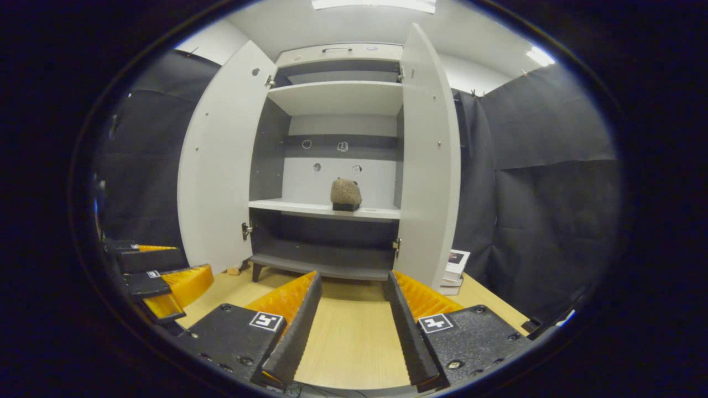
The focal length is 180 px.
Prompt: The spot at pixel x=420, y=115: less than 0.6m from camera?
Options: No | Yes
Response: Yes

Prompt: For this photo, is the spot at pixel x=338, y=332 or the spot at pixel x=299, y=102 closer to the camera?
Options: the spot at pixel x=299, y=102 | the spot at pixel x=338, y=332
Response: the spot at pixel x=338, y=332

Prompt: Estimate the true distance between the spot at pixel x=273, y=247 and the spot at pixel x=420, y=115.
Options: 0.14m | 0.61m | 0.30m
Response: 0.61m

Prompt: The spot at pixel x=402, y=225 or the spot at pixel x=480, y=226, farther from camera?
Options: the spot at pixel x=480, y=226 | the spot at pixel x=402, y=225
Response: the spot at pixel x=480, y=226

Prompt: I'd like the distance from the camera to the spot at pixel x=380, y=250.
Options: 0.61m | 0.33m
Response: 0.61m

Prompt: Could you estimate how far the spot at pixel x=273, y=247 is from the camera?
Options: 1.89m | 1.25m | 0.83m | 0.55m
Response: 0.55m

